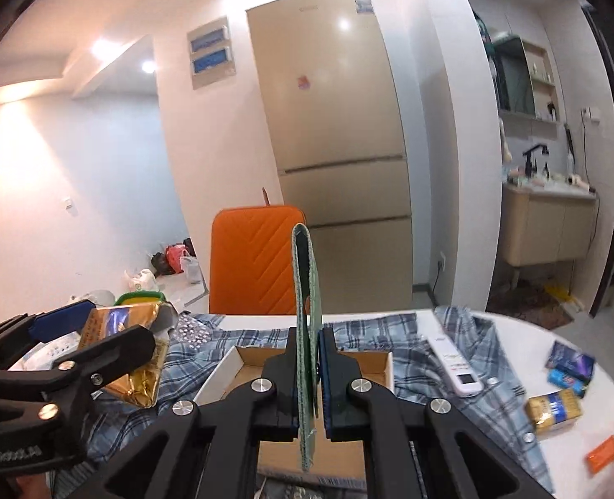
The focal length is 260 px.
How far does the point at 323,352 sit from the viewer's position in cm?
9.9

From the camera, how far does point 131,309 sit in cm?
12.1

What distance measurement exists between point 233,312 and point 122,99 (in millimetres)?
3262

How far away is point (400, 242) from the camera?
1.036m

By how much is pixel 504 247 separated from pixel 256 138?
1.555 metres

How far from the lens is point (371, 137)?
2.936 feet

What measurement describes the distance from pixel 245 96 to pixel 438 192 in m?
1.263

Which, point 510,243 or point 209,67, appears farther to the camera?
point 209,67

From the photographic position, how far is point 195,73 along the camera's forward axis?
130.3 centimetres

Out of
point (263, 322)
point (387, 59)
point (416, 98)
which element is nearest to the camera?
point (263, 322)

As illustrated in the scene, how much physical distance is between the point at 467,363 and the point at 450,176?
1.032m

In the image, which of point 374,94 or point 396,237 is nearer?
point 374,94

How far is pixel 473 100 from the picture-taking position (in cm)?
79.6

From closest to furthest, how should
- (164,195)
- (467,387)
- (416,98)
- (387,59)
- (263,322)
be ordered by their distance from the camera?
(467,387), (263,322), (387,59), (416,98), (164,195)

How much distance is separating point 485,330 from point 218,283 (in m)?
0.729

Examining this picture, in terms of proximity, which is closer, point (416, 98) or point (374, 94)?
point (374, 94)

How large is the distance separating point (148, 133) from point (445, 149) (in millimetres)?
3359

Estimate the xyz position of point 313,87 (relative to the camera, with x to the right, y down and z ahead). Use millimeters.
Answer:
(22, -625, 849)

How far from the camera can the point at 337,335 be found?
1.372 ft

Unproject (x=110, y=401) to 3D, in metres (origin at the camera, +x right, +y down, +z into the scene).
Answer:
(-0.283, 0.208, 0.234)

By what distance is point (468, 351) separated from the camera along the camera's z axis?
12.28 inches

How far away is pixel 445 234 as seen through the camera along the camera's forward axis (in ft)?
4.042

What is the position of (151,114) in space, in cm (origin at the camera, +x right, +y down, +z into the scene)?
(-208.6, -187.0, 266.3)
